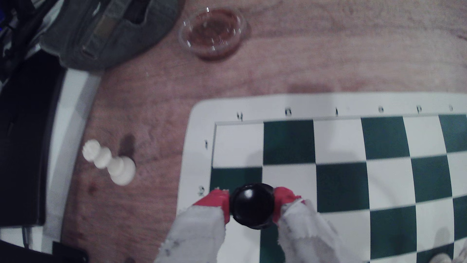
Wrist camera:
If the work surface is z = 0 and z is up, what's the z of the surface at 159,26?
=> About 2.0 centimeters
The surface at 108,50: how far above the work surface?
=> About 3.1 centimeters
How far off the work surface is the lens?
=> About 19.7 centimeters
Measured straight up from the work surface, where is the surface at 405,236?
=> About 0.0 centimeters
